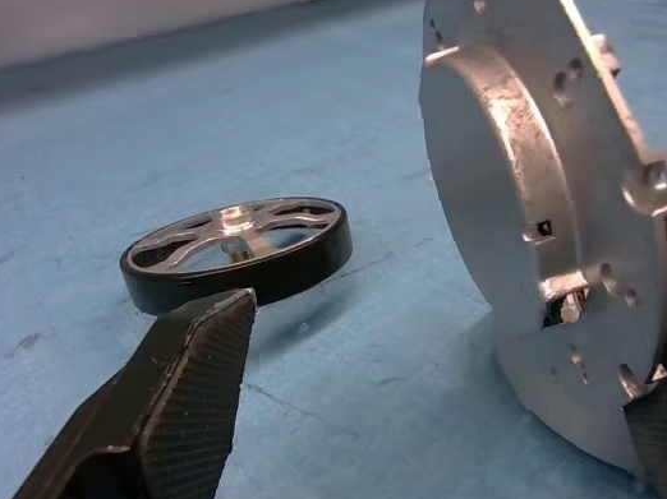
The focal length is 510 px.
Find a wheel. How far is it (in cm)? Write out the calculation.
Pixel: (275, 248)
Endpoints: (122, 270), (350, 241)
Span in the image = √((350 - 122)² + (270 - 241)²) = 230 px
Physical span ≈ 7.9 cm
Distance from the camera = focal length × physical span / span in the image = 510 × 7.9 / 230 = 17.5 cm
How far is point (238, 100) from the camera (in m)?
0.376
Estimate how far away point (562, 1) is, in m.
0.069
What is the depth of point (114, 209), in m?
0.264
